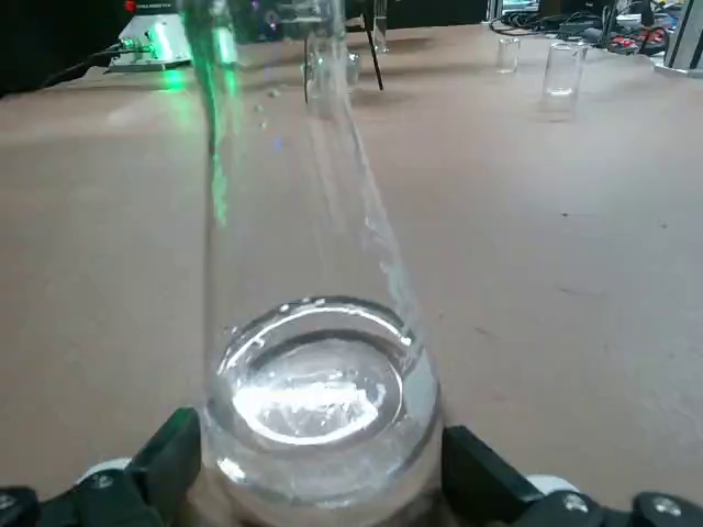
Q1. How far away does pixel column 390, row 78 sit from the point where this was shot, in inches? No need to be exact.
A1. about 29 inches

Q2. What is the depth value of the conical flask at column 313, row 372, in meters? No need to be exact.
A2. about 0.16 meters

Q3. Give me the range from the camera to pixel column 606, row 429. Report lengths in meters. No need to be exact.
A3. about 0.15 meters

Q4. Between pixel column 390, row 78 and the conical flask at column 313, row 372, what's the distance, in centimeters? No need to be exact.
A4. about 68 centimeters

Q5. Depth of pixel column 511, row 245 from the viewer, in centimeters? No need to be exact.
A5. about 25 centimeters

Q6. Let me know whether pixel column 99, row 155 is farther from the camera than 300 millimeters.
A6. yes

